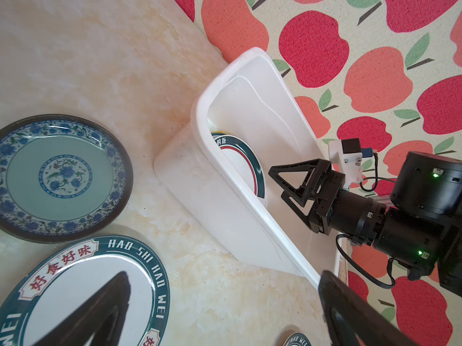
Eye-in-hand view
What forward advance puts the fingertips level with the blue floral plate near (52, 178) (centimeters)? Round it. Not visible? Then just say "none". Close to 15cm.
